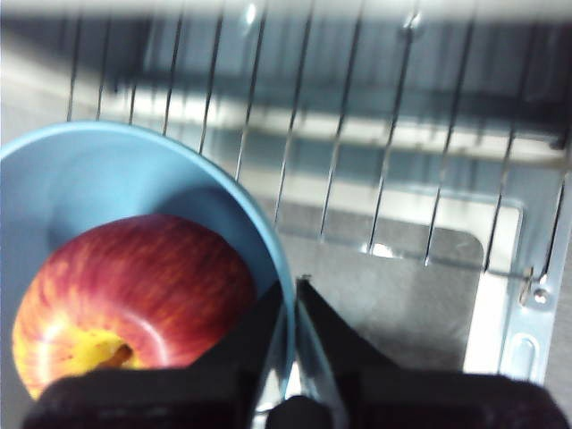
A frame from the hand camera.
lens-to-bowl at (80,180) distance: 151 millimeters
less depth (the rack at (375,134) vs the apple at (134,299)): the apple
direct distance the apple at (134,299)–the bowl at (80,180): 60 millimeters
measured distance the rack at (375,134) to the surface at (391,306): 109 millimeters
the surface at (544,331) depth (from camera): 225 millimeters
